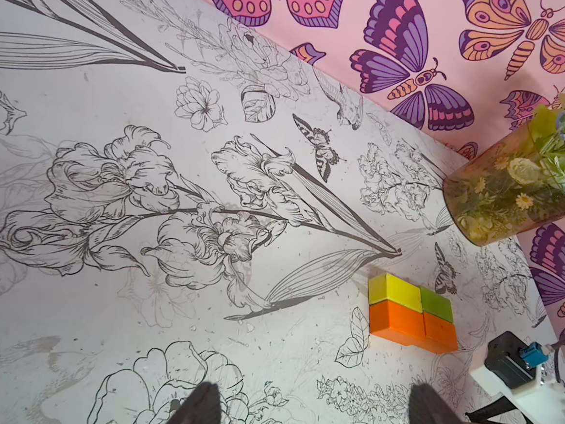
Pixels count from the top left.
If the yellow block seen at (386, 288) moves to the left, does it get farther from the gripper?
Nope.
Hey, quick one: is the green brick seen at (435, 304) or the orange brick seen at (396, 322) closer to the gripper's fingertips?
The orange brick.
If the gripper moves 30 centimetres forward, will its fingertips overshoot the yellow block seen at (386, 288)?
Yep.
